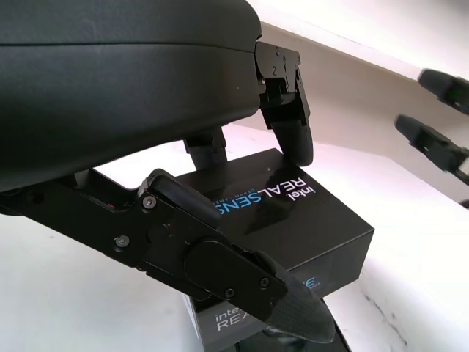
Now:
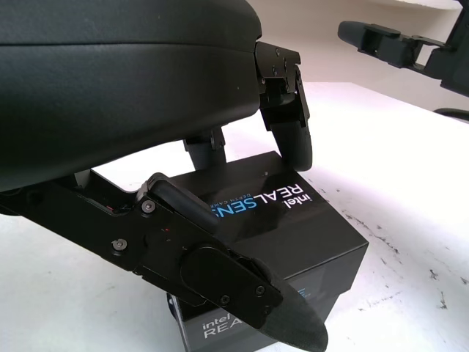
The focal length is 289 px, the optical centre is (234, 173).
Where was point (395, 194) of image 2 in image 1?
[408, 279]
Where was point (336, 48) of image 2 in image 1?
[376, 127]
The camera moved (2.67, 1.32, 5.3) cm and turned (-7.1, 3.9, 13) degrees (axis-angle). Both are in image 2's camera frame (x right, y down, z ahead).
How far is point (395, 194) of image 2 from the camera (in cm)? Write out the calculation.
Match in image 1: (408, 279)
Lens distortion: small
With the camera's turn undone = (408, 279) rotated by (7.1, -3.9, -13) degrees = (392, 201)
Parallax in y = 201 - 194 = 7 px, too small to triangulate
Depth: about 31.3 cm
